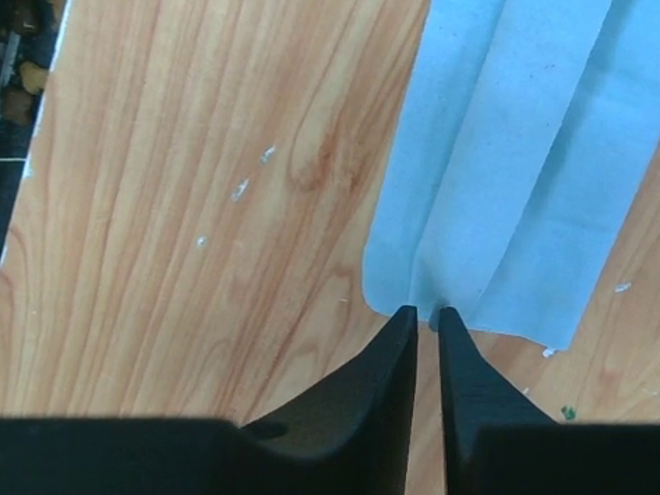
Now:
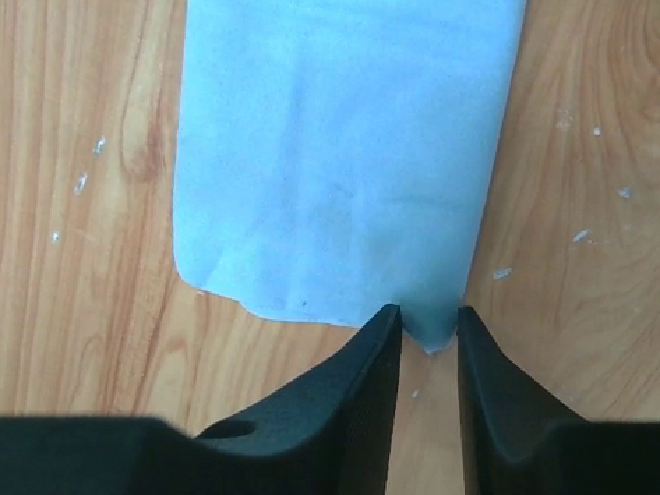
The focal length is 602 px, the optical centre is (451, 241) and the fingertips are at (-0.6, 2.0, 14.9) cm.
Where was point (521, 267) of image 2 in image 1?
[639, 282]
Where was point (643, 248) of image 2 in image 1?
out of view
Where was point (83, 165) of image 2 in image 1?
[245, 172]
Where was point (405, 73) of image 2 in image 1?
[583, 113]
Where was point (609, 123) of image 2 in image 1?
out of view
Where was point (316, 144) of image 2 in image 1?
[493, 169]
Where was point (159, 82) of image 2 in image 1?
[344, 97]
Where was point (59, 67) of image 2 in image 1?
[240, 72]
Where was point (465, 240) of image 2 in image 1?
[597, 258]
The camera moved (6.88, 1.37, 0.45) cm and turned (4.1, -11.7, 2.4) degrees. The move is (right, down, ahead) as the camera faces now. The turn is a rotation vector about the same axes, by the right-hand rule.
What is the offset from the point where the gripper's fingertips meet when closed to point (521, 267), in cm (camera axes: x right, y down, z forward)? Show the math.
Same point in image 1: (639, 282)
Lens distortion: small
With the camera's turn undone = (639, 282) rotated by (-4.1, 11.7, -2.4) degrees = (790, 320)
Parallax in x = 790 - 521 = 269 px
Pixels from centre = 790 - 451 = 339 px
Depth = (focal length · move right - pixels from centre · move ahead) / parallax = (602 · 6.88 - 339 · 0.45) / 269 = (4141.76 - 152.55) / 269 = 3989.21 / 269 = 14.8 cm
Right of the camera = (x - centre x) · depth / focal length = (521 - 451) · 14.8 / 602 = 1.7 cm
Down from the camera = (y - centre y) · depth / focal length = (267 - 241) · 14.8 / 602 = 0.6 cm
From the fingertips = (right, down, depth) - fingertips = (1.7, 0.6, 14.8) - (-0.6, 2.0, 14.9) = (2.3, -1.4, -0.1) cm
Between the fingers? maybe
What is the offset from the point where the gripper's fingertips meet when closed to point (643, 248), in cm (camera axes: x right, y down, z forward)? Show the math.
Same point in image 1: out of view, so can't triangulate
Depth ≈ 14.5 cm
Right of the camera = (x - centre x) · depth / focal length = (643 - 451) · 14.5 / 602 = 4.6 cm
Down from the camera = (y - centre y) · depth / focal length = (248 - 241) · 14.5 / 602 = 0.2 cm
From the fingertips = (right, down, depth) - fingertips = (4.6, 0.2, 14.5) - (-0.6, 2.0, 14.9) = (5.2, -1.8, -0.4) cm
Between the fingers? no
